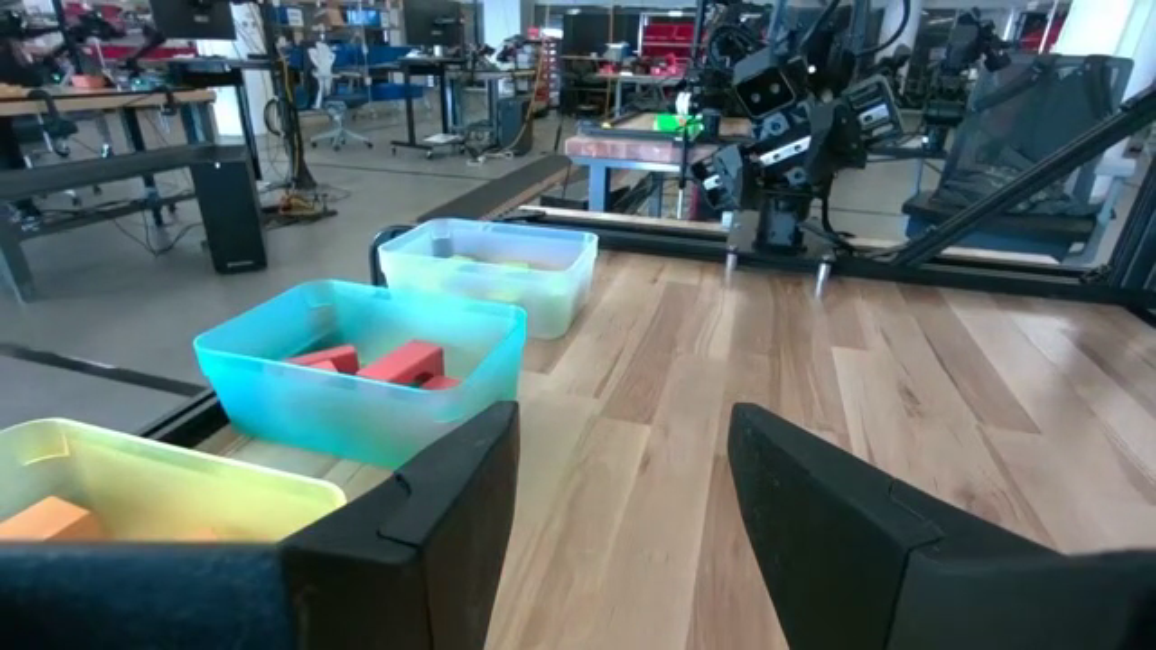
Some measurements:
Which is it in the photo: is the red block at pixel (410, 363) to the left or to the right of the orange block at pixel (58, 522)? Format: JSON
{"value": "right"}
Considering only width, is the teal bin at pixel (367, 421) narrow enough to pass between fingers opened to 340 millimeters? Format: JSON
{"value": true}
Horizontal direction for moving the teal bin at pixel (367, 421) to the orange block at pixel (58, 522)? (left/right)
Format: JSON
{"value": "left"}
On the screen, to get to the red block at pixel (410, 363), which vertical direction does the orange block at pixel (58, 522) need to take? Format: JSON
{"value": "up"}
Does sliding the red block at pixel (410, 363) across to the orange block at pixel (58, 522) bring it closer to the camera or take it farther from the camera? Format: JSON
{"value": "closer"}
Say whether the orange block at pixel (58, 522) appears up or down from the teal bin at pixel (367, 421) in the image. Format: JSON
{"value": "down"}
